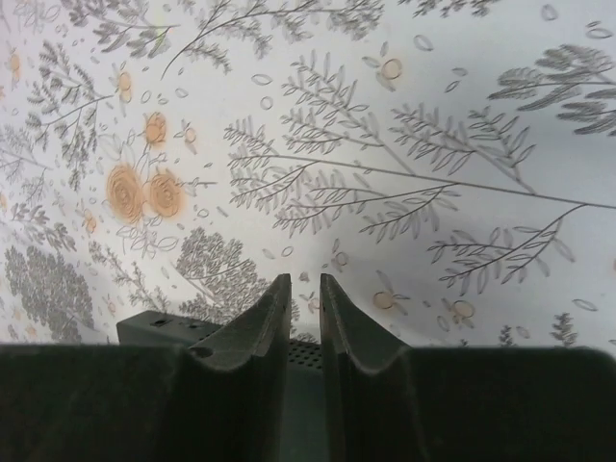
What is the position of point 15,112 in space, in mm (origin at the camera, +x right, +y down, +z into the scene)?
(-240, -101, 306)

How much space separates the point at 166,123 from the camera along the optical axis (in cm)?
21.8

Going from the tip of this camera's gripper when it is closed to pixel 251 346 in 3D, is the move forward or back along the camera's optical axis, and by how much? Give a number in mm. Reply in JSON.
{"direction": "back", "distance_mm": 70}

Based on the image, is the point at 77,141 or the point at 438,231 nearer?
the point at 438,231

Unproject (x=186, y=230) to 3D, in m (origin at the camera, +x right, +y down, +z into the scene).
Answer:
(-0.073, -0.003, 0.226)

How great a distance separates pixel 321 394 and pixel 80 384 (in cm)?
15.3

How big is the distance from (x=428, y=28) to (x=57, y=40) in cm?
25.6

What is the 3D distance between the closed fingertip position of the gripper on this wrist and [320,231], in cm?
3.7

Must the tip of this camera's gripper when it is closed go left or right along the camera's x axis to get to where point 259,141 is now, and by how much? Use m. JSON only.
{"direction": "left", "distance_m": 0.023}

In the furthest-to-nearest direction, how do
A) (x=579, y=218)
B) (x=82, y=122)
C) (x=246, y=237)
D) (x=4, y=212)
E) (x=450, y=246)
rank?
(x=4, y=212), (x=82, y=122), (x=246, y=237), (x=450, y=246), (x=579, y=218)

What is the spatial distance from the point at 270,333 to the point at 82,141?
0.823ft

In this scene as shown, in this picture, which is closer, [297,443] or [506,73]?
[506,73]

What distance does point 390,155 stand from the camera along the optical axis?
6.08 inches

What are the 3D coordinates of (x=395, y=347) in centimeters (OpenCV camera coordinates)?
(1.8, 2.3, 7.8)

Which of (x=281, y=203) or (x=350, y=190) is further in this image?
(x=281, y=203)

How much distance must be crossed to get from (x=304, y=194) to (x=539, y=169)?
9.6cm

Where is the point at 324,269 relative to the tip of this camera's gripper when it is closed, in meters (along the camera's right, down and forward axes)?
(0.009, -0.003, 0.032)

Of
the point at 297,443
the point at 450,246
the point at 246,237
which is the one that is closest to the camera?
the point at 450,246

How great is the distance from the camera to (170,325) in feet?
0.772

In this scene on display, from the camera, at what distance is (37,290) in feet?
1.148

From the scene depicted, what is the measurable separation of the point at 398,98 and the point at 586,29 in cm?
6.1

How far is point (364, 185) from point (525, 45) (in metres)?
0.074

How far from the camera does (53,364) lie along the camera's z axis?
33 millimetres

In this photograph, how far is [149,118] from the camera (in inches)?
8.84

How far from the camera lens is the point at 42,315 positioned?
0.354 metres

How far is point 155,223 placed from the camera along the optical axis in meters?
0.240

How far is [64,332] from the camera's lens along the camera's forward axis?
0.338 metres
